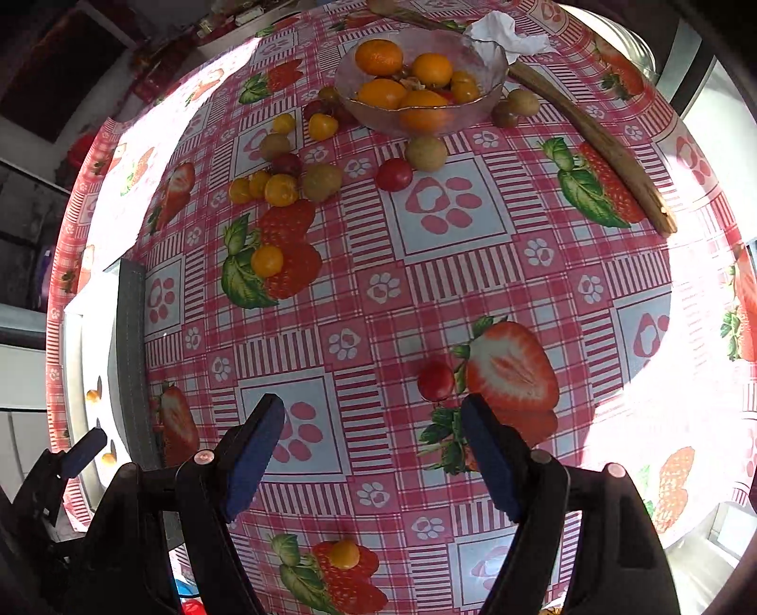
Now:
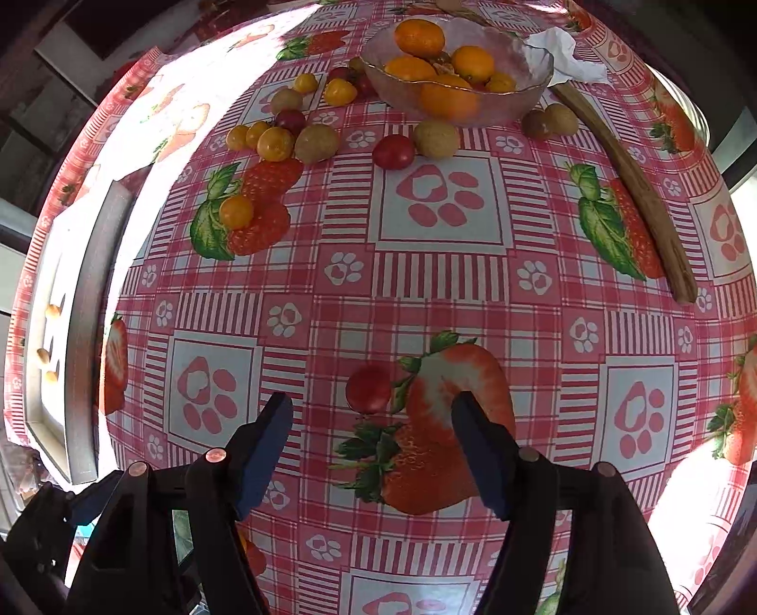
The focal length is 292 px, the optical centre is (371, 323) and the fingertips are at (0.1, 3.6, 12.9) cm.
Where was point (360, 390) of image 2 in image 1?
[429, 383]
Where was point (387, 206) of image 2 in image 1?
[403, 224]
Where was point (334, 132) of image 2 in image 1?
[333, 167]
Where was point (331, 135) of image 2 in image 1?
[334, 171]
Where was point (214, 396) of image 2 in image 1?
[296, 428]
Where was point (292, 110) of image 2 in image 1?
[284, 154]
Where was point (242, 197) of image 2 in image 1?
[267, 246]
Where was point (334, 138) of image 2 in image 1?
[337, 174]
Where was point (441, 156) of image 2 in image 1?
[434, 168]
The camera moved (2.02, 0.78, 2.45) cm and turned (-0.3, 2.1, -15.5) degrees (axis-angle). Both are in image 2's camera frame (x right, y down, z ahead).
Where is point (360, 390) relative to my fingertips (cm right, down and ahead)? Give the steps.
Match in image 1: (429, 383)
Lens distortion: small
With the camera's turn undone = (429, 383) rotated by (0.3, -2.1, 15.5) degrees = (400, 393)
Shift in x = 400 − 360 = 40 px
Pixels from centre = 400 − 371 = 29 px
Depth = (focal length × move right − pixels from centre × move ahead) ÷ shift = (292 × 2.02 − 29 × 2.45) ÷ 40 = (589.84 − 71.05) ÷ 40 = 518.79 ÷ 40 = 13.0 cm
Right of the camera = (x − centre x) × depth ÷ focal length = (360 − 371) × 13.0 ÷ 292 = -0.5 cm
Down from the camera = (y − centre y) × depth ÷ focal length = (390 − 323) × 13.0 ÷ 292 = 3.0 cm
From the fingertips = (right, down, depth) − fingertips = (-0.5, 3.0, 13.0) − (0.1, 3.6, 12.9) = (-0.6, -0.6, 0.1) cm
Between the fingers? yes
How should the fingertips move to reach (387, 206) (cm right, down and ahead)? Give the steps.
Match in image 1: (403, 224)
Lens distortion: small
With the camera's turn undone = (403, 224) rotated by (0.3, -2.1, 15.5) degrees = (418, 233)
Shift in x = 418 − 387 = 31 px
Pixels from centre = 418 − 371 = 47 px
Depth = (focal length × move right − pixels from centre × move ahead) ÷ shift = (292 × 2.02 − 47 × 2.45) ÷ 31 = (589.84 − 115.15) ÷ 31 = 474.69 ÷ 31 = 15.3 cm
Right of the camera ≈ 0.9 cm
Down from the camera ≈ -6.5 cm
From the fingertips = (right, down, depth) − fingertips = (0.9, -6.5, 15.3) − (0.1, 3.6, 12.9) = (0.8, -10.1, 2.4) cm
Between the fingers? no
